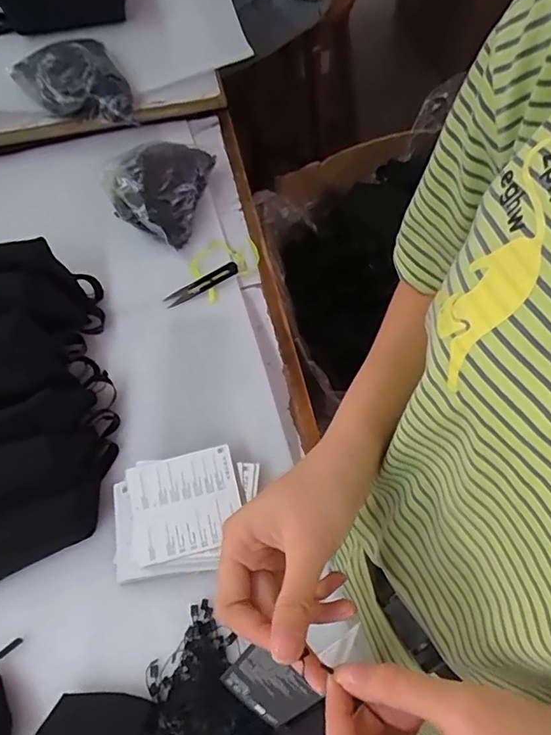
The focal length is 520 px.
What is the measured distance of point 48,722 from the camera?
0.440 m

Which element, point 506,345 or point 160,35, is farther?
point 160,35

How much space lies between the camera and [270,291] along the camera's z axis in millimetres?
676

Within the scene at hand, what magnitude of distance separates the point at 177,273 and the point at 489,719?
23.75 inches

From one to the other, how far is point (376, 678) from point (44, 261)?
22.88 inches

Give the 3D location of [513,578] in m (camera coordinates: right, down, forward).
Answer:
(0.111, 0.099, 0.232)

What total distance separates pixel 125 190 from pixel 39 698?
1.829 feet

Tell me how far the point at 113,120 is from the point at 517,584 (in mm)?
806

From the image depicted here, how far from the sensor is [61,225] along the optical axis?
911mm

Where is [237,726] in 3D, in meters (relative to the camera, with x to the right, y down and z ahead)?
(-0.032, 0.305, 0.424)

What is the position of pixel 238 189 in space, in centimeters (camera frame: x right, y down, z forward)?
(-5.2, -25.1, 76.9)

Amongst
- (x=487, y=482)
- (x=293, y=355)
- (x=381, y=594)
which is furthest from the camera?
(x=293, y=355)

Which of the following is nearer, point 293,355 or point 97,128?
point 293,355

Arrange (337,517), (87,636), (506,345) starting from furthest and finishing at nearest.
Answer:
(87,636) → (337,517) → (506,345)

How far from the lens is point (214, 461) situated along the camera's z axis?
1.757ft

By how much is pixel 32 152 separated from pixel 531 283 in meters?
0.805

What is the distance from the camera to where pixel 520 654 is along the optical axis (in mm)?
228

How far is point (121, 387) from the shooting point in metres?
0.622

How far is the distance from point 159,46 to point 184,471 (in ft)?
2.824

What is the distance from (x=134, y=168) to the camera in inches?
27.11

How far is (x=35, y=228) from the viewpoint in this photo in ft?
2.925

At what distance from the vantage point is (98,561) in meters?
0.528

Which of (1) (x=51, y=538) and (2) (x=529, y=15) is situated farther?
(1) (x=51, y=538)
